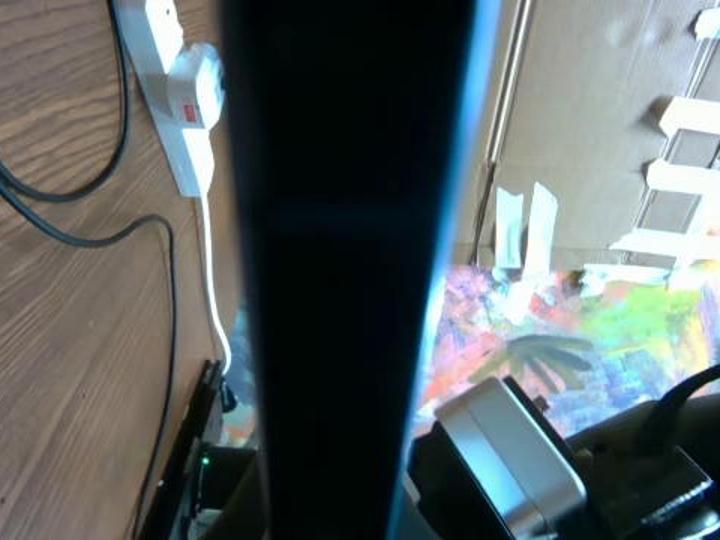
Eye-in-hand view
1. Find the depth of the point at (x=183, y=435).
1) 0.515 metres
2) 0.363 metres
1)
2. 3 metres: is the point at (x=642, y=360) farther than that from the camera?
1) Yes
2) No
2)
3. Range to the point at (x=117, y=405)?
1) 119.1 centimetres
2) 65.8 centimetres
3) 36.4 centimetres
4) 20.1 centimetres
3)
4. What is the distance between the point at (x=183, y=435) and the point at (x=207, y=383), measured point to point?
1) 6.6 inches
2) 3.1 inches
2)
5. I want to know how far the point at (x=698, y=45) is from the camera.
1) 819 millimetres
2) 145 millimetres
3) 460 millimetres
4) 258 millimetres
1)
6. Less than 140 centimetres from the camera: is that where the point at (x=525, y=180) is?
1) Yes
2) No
1)
